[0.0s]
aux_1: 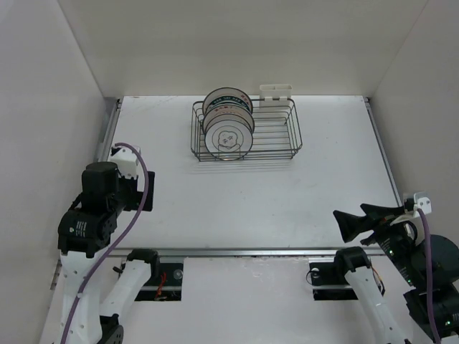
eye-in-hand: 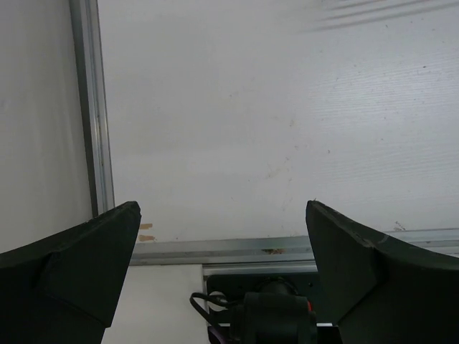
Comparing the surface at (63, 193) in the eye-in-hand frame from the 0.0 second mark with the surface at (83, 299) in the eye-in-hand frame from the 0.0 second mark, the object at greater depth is the surface at (63, 193) in the eye-in-hand frame from the 0.0 second mark.
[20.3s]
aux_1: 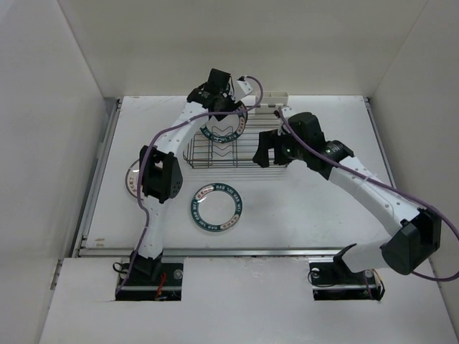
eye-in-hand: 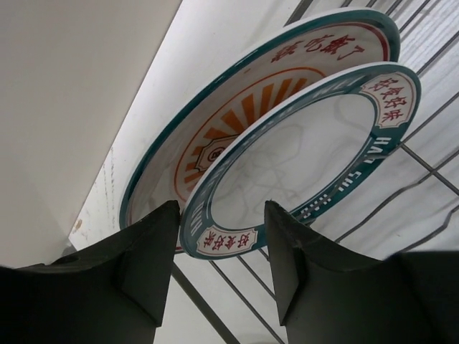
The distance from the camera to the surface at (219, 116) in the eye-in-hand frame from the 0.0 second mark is 16.0 in.
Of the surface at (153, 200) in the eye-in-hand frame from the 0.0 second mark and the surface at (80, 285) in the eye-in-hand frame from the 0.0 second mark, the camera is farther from the surface at (153, 200) in the eye-in-hand frame from the 0.0 second mark.
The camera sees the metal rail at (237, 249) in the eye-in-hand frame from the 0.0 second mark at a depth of 16.2 in.
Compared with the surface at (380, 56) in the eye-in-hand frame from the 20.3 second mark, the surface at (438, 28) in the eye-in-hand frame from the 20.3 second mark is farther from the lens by 2.0 in.
